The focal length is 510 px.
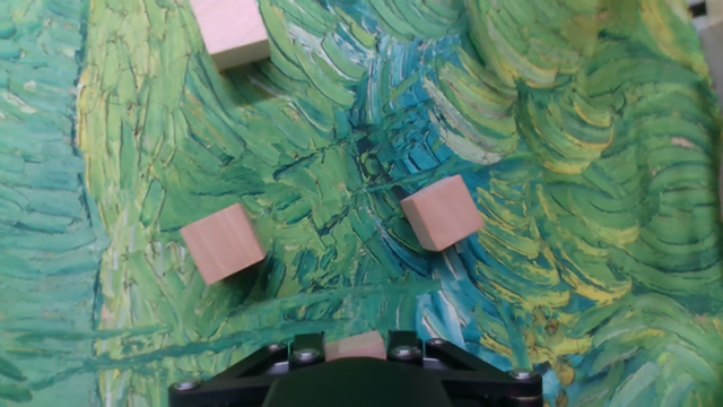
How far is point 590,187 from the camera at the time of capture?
0.304m

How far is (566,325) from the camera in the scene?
0.299 m

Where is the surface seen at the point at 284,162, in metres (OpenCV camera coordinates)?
(-0.044, -0.020, 0.280)

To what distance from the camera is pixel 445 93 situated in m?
0.293

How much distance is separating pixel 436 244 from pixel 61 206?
19.2 cm

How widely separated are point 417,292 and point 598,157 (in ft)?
0.442

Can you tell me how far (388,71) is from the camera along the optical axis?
288mm

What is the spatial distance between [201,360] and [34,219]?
11.1cm

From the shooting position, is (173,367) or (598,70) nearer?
(173,367)

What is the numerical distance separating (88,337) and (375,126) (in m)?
0.186

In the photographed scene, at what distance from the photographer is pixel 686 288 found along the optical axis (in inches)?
12.15

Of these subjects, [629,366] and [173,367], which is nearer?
[173,367]

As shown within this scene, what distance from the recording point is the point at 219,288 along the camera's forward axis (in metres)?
0.272

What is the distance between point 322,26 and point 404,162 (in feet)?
0.289

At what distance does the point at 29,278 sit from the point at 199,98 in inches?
4.89

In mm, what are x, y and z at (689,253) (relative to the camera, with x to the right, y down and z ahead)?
(196, 33, 309)

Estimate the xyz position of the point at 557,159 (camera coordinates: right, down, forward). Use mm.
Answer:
(113, -23, 301)

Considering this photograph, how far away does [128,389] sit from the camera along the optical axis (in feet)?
0.864

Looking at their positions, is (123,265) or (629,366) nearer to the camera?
(123,265)

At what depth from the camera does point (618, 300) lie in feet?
0.996

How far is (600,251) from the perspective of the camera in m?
0.303
